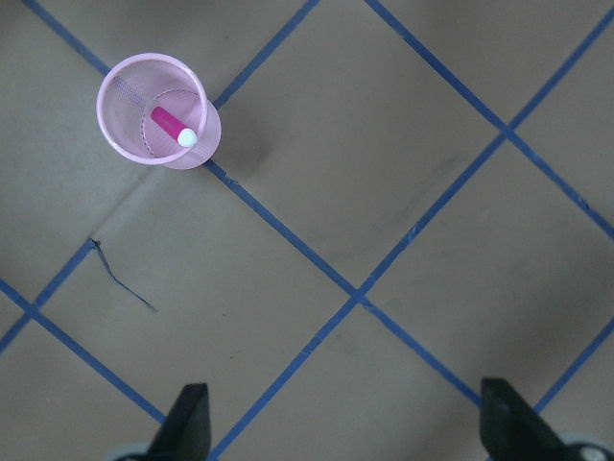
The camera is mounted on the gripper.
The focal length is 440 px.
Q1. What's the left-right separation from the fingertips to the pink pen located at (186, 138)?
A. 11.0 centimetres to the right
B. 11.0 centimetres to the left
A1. B

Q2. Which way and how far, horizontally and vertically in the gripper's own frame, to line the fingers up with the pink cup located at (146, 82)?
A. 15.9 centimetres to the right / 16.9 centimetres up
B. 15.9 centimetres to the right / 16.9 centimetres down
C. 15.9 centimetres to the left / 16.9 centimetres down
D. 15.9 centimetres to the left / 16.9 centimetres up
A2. D

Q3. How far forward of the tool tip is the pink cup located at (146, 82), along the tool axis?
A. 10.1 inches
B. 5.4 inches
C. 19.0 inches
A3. A

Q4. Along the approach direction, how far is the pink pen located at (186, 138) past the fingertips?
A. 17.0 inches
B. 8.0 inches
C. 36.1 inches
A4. B

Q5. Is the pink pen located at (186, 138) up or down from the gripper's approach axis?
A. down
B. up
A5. B

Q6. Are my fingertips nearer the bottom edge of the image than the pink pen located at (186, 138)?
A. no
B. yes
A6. B

